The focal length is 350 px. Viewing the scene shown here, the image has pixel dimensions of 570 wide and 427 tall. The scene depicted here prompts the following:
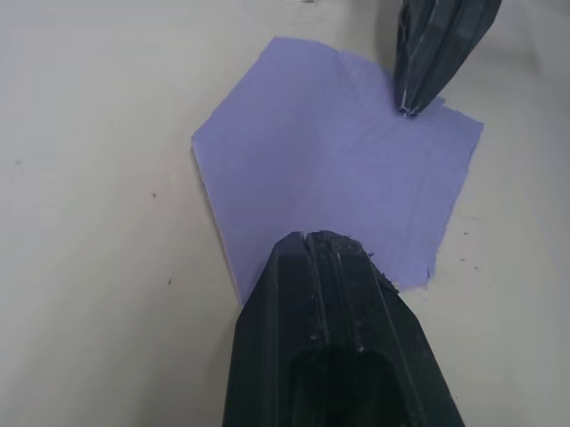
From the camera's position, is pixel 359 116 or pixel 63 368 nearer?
pixel 63 368

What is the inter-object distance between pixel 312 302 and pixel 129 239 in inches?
2.15

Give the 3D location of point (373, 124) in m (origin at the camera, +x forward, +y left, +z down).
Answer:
(0.126, -0.032, -0.032)

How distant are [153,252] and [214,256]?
0.016 meters

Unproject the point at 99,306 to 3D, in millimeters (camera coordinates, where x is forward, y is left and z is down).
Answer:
(84, 45, 23)

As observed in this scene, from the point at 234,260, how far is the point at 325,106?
0.211ft

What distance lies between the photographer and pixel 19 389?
0.074 meters

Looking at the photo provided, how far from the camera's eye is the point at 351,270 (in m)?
0.069

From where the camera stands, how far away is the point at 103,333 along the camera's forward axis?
0.081 metres

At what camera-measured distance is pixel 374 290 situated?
0.215 ft

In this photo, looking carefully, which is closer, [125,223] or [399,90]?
[125,223]

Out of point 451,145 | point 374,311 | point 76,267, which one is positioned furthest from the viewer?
point 451,145

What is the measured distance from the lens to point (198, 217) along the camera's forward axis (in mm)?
95

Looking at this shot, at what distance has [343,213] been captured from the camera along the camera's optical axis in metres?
0.105

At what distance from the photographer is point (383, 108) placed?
131 mm

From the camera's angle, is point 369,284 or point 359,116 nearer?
point 369,284

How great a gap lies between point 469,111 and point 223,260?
0.116m

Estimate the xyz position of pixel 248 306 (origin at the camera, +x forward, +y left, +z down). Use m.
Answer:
(0.072, 0.008, 0.019)

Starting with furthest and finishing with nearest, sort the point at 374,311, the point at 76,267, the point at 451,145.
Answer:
the point at 451,145
the point at 76,267
the point at 374,311

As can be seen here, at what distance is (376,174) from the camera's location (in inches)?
4.51

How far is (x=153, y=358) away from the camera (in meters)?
0.080

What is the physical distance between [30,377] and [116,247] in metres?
0.033

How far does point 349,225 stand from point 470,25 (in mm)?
83
